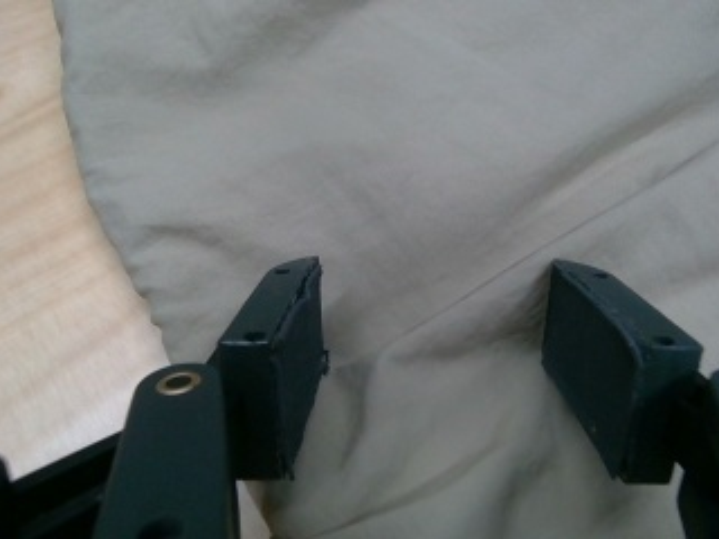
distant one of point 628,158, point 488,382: Point 628,158.
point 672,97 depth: 5.0 in.
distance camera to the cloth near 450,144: 4.6 in.
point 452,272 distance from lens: 3.9 in.
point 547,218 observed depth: 4.1 in.
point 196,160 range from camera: 4.7 in.
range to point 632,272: 3.9 in.
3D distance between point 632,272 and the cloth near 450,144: 2.0 in.
